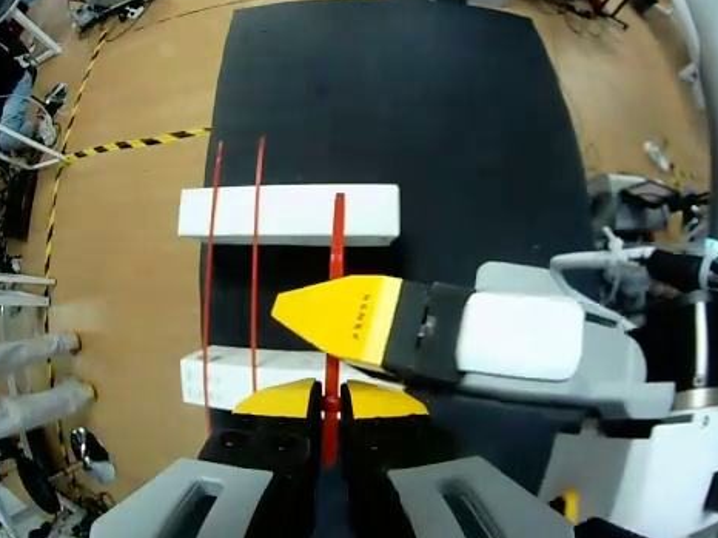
Query: Which sits further from the lens, the point at (201, 346) or the point at (439, 107)?
Result: The point at (201, 346)
Query: what is distance of the point at (205, 80) to the camera
(Unit: m)
Result: 1.28m
Query: How far back from the lens is the point at (76, 355), in m?
Result: 1.21m
Query: What's the camera depth reading for the point at (119, 131), in m?
Result: 1.27m
Query: I'm wondering how far the point at (201, 346) is from the point at (119, 131). (Unit: m)
Result: 1.20m
Query: Can you tell how far the point at (73, 219) is from the camera, in m?
Result: 1.24m
